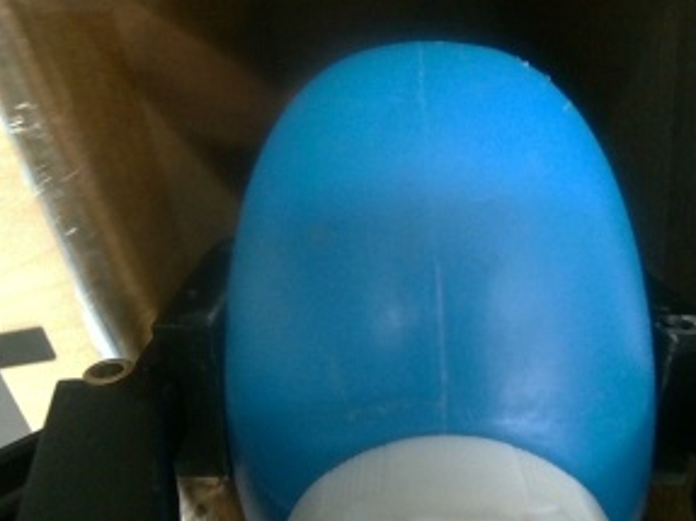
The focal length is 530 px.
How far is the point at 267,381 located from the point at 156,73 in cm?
6.3

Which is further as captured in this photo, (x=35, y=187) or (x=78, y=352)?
(x=78, y=352)

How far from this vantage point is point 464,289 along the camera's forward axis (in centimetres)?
6.8

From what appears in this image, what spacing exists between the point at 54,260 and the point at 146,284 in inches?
9.62

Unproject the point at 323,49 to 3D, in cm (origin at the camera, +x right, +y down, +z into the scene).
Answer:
(-1.0, -8.6, 21.3)

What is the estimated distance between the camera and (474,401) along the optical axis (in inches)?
2.54

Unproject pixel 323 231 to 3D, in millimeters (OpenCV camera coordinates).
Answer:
(-3, -4, 73)

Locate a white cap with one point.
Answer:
[449, 497]

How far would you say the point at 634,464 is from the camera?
7.0 cm

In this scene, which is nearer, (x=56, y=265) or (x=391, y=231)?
(x=391, y=231)

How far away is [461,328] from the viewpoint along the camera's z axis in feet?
0.219

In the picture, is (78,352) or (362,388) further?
(78,352)

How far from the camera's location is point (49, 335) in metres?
0.296

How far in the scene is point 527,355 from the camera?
0.218 ft

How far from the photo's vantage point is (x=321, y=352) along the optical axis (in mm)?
70

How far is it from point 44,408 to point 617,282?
33.8 cm

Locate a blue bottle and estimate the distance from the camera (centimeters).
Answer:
(437, 316), 6.7 centimeters

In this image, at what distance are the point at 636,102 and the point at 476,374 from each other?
2.64 inches

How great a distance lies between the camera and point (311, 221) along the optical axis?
0.241 feet
